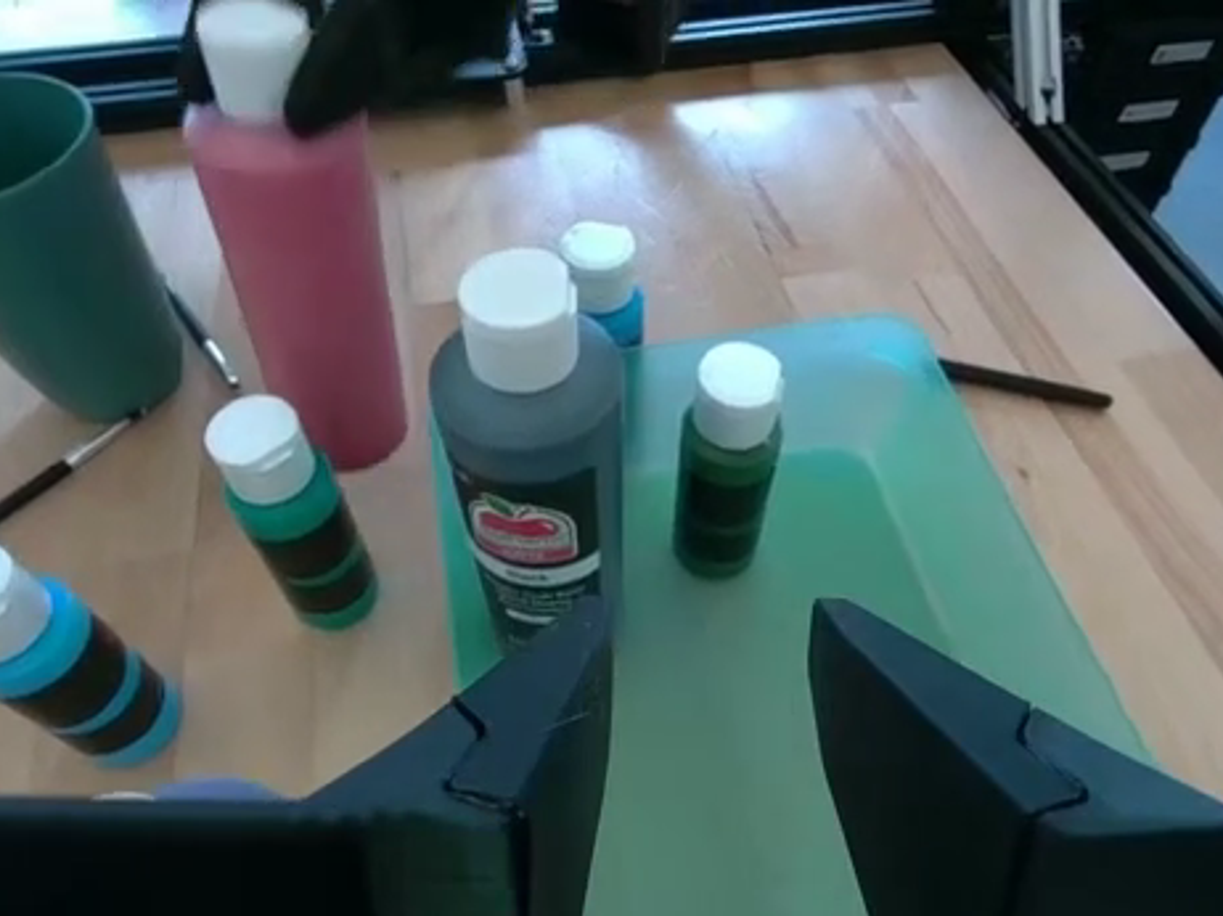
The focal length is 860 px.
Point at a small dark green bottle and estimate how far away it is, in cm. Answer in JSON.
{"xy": [731, 424], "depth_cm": 26.7}
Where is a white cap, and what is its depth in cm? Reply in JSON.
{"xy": [512, 289], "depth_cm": 19.3}
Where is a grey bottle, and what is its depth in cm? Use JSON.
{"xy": [525, 374], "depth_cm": 20.0}
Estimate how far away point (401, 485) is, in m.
0.362
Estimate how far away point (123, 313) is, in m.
0.344
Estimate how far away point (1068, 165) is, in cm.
49.9
